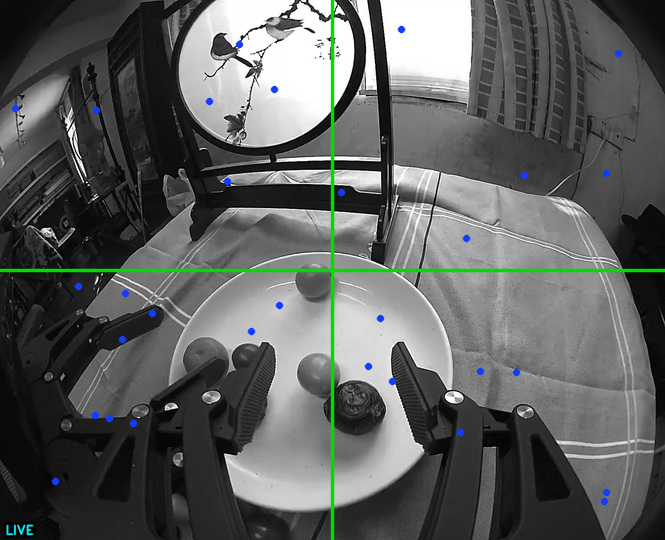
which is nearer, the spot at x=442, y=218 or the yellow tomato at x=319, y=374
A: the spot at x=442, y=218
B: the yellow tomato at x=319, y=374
B: the yellow tomato at x=319, y=374
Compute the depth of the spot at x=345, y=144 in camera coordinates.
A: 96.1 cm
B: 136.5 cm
A: 96.1 cm
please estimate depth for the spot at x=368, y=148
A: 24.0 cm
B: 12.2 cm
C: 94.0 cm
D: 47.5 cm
C: 94.0 cm
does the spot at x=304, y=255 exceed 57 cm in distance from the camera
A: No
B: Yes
A: No
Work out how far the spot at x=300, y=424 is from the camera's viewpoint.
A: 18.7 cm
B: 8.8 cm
A: 18.7 cm
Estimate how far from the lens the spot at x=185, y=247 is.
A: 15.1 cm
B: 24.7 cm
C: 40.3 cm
C: 40.3 cm
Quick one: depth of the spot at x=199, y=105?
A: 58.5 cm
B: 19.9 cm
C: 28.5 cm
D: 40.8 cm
C: 28.5 cm
